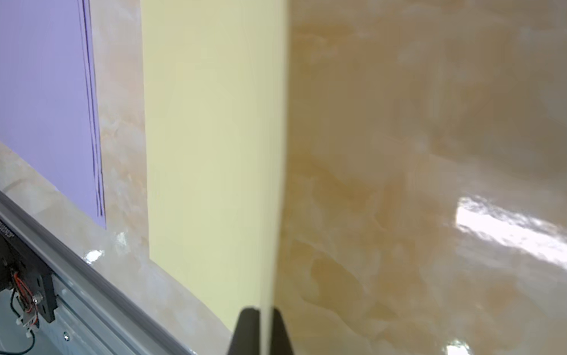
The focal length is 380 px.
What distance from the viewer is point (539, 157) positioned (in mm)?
114

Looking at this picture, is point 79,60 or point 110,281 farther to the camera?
point 110,281

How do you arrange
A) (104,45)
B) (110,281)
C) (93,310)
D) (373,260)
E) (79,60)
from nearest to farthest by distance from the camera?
(373,260), (104,45), (79,60), (110,281), (93,310)

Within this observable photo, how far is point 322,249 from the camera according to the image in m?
0.174

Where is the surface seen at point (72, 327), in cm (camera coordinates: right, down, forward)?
(-21.8, 14.1, 40.7)

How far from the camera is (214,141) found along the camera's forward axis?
0.621 feet

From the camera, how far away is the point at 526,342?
5.42 inches

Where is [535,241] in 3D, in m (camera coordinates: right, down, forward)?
(0.075, 0.017, 0.124)

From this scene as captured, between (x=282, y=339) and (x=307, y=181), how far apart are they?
0.271 ft

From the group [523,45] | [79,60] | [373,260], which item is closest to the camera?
[523,45]

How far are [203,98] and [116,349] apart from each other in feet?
0.875

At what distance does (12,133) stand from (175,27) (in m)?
0.262

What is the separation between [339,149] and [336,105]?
16 millimetres

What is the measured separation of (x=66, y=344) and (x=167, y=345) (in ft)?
0.675

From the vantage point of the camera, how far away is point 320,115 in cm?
15.0

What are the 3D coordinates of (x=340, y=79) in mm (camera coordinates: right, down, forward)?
(21, -34, 139)

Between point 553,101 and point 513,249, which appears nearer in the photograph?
point 553,101

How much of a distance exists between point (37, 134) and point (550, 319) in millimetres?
349

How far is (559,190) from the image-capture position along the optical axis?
0.377 ft

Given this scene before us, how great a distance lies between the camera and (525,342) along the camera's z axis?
5.43 inches

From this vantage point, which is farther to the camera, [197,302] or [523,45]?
[197,302]

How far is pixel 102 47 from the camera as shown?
8.53 inches

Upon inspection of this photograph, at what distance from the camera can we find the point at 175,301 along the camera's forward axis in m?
0.263
